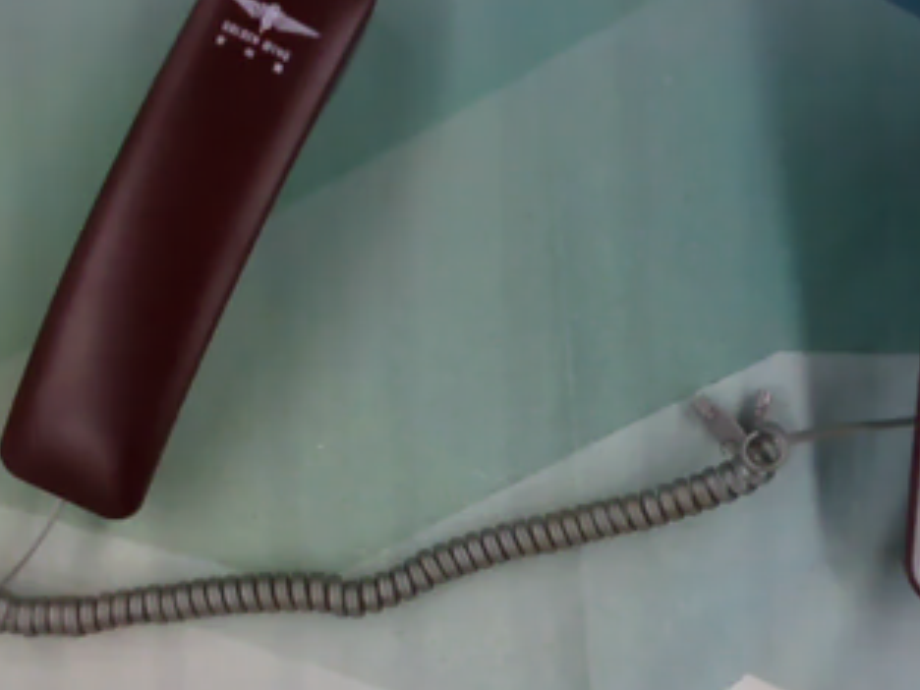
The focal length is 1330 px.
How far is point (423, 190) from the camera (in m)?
0.45
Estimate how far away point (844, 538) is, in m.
0.45
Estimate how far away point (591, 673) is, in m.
0.45
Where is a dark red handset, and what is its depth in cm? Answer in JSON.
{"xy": [278, 16], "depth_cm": 41.3}
